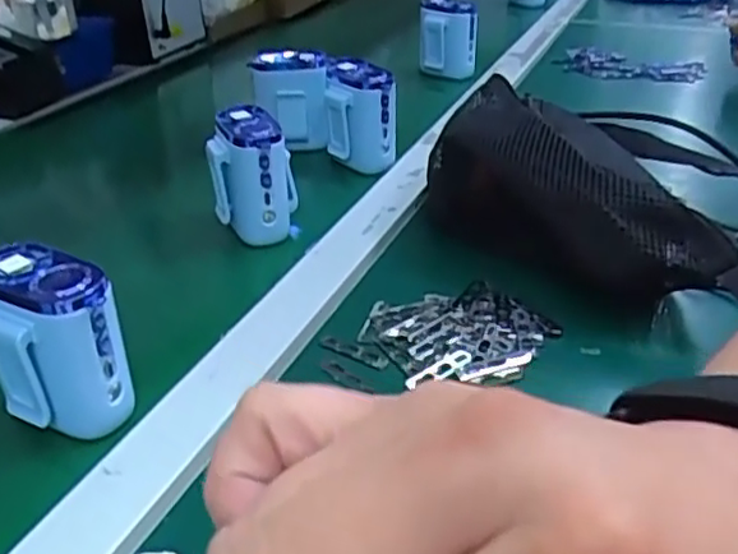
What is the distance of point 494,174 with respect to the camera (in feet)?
1.56

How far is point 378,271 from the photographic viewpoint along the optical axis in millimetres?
535

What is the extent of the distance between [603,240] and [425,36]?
54.2cm

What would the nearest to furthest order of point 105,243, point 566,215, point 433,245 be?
point 566,215
point 433,245
point 105,243

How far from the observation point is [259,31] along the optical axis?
1.19 m

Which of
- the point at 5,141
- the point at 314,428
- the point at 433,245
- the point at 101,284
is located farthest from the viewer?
the point at 5,141

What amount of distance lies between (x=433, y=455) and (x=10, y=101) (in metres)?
0.79

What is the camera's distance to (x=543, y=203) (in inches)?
17.70

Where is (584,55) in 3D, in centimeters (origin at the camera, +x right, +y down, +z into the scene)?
(26.9, -27.7, 96.9)

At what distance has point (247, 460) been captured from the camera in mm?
155

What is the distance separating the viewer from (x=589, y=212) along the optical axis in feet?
1.44

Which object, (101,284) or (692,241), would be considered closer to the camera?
(101,284)

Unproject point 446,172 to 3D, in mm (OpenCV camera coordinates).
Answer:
(55, -74, 549)

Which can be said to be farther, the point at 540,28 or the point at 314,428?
the point at 540,28

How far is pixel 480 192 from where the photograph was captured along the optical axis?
1.661 ft

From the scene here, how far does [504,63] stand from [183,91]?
16.40 inches

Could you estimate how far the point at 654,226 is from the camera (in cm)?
42.9

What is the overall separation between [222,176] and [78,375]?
0.695ft

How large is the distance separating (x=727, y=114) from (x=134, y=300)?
2.308 feet

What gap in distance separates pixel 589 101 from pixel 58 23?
0.61 meters

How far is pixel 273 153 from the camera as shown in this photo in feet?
1.72

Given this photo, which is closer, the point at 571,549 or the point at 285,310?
the point at 571,549

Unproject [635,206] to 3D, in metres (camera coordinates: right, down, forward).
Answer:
(0.149, -0.040, 0.432)
